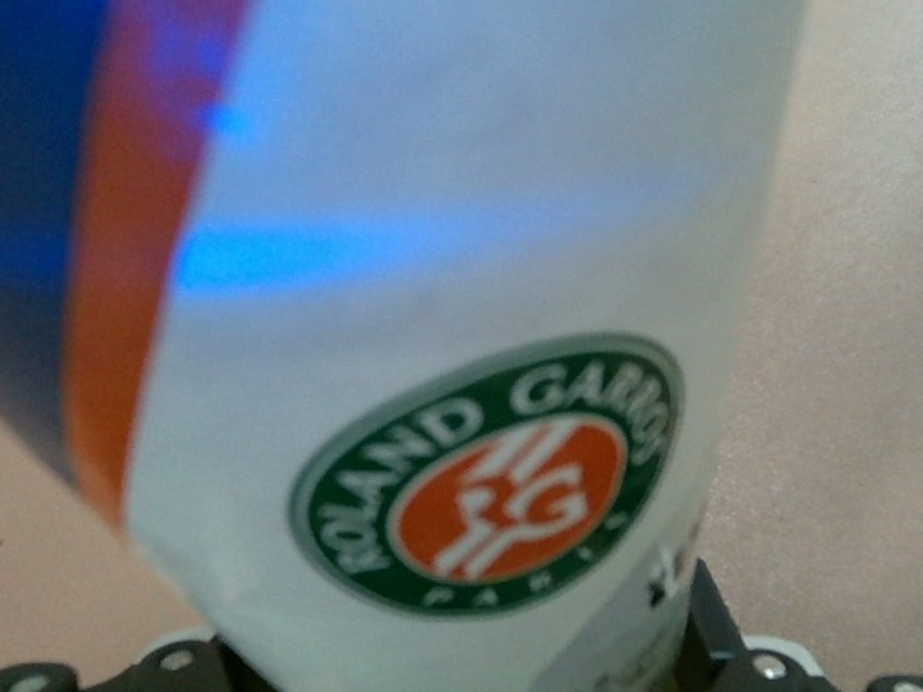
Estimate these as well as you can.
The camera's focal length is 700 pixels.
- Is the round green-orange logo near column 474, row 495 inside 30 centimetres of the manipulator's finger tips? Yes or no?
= yes
